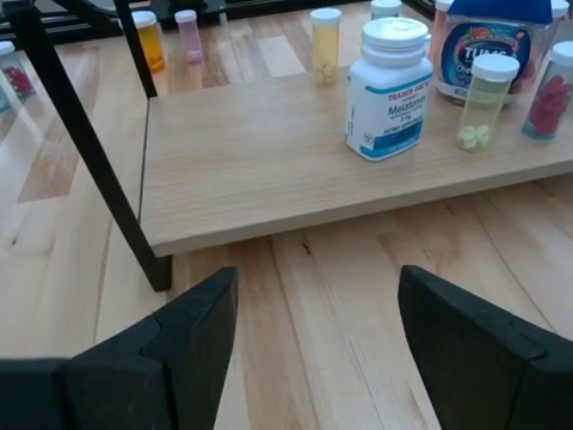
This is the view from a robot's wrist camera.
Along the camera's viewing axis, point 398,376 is 21.3 cm out.
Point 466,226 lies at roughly 28.9 cm from the camera.
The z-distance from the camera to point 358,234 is 29.0 cm.
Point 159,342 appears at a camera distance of 6.4 cm.
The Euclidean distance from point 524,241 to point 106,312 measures 29.3 cm.
